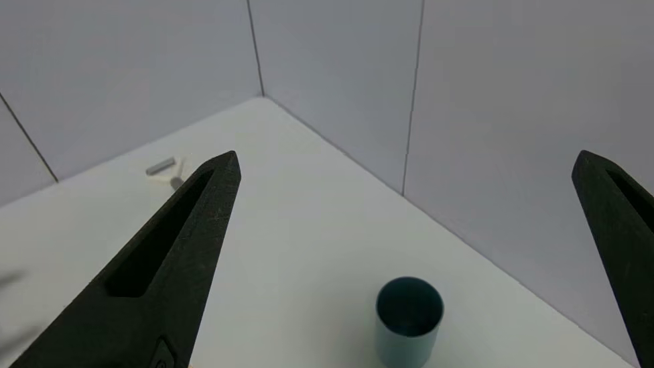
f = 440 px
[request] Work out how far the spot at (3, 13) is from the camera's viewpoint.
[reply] 58.5 centimeters.
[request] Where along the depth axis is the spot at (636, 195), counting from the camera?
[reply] 9.7 centimeters.
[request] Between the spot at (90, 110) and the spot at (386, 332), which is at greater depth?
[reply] The spot at (90, 110).
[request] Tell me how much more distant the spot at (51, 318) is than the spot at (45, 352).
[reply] 47.6 centimeters.
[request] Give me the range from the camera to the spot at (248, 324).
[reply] 53.8 centimeters.
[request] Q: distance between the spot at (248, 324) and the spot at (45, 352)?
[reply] 49.2 centimeters.
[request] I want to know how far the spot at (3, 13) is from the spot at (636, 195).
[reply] 71.6 centimeters.
